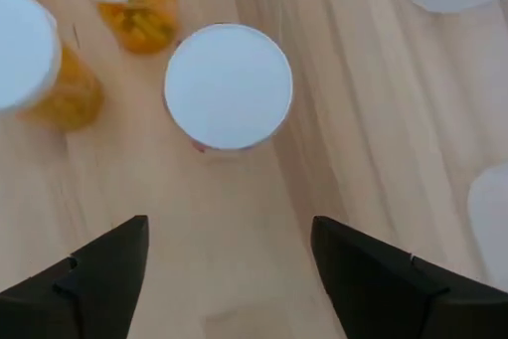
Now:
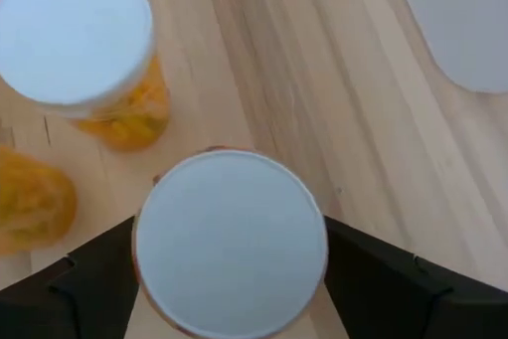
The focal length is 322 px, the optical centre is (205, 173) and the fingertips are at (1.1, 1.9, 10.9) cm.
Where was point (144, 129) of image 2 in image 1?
[159, 35]
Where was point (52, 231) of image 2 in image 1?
[86, 112]
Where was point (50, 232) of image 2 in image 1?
[85, 113]
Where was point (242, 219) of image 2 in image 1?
[238, 72]
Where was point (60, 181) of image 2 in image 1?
[91, 76]
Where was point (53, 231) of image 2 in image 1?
[87, 113]
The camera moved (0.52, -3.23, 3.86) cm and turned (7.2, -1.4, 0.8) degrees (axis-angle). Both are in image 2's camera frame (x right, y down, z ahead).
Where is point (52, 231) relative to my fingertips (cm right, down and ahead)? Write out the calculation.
In image 1: (86, 112)
Lens distortion: small
Corrected for the turn = (86, 112) rotated by (-7.2, 1.4, -0.8) degrees = (96, 155)
Parallax in y = 155 − 231 = -76 px
Pixels from centre = 155 − 173 = -18 px
Depth = (focal length × move down − pixels from centre × move ahead) ÷ parallax = (322 × (-3.23) − (-18) × 3.86) ÷ (-76) = (-1040.06 − (-69.48)) ÷ (-76) = -970.58 ÷ (-76) = 12.8 cm
Right of the camera = (x − centre x) × depth ÷ focal length = (52 − 205) × 12.8 ÷ 322 = -6.1 cm
Down from the camera = (y − centre y) × depth ÷ focal length = (231 − 173) × 12.8 ÷ 322 = 2.3 cm
From the fingertips = (right, down, depth) − fingertips = (-6.1, 2.3, 12.8) − (1.1, 1.9, 10.9) = (-7.2, 0.4, 1.9) cm
If I closed now, would that point be between the fingertips? no
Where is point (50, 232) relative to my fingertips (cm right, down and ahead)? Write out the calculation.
In image 1: (85, 113)
Lens distortion: small
Corrected for the turn = (85, 113) rotated by (-7.2, 1.4, -0.8) degrees = (95, 156)
Parallax in y = 156 − 232 = -76 px
Pixels from centre = 156 − 173 = -17 px
Depth = (focal length × move down − pixels from centre × move ahead) ÷ parallax = (322 × (-3.23) − (-17) × 3.86) ÷ (-76) = (-1040.06 − (-65.62)) ÷ (-76) = -974.44 ÷ (-76) = 12.8 cm
Right of the camera = (x − centre x) × depth ÷ focal length = (50 − 205) × 12.8 ÷ 322 = -6.2 cm
Down from the camera = (y − centre y) × depth ÷ focal length = (232 − 173) × 12.8 ÷ 322 = 2.3 cm
From the fingertips = (right, down, depth) − fingertips = (-6.2, 2.3, 12.8) − (1.1, 1.9, 10.9) = (-7.3, 0.4, 1.9) cm
If I closed now, would that point be between the fingertips? no
